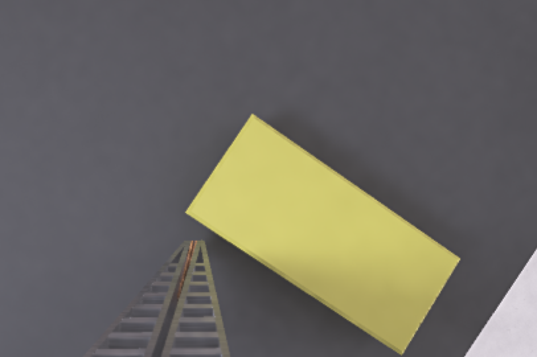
(1) The gripper needs to line up with the block @ 323,234; what side-to-side move does that take (cm)? Reply in plain English.
Solution: It's 5.0 cm to the right.
(2) Along the gripper frame's vertical axis, how far is point 154,139 from where the gripper points (cm)? Reply in plain English.
Solution: Move 3.7 cm up.
(3) What is the two-direction offset between the gripper axis and point 459,77 (cm)? Reply in plain English.
Solution: 11.9 cm to the right and 5.8 cm up should do it.
(4) Which direction along each gripper axis, and how far, to get the fingertips on point 361,28 (cm)? Reply in plain English.
Solution: Roughly 7.2 cm to the right, 7.9 cm up and 6.0 cm forward.
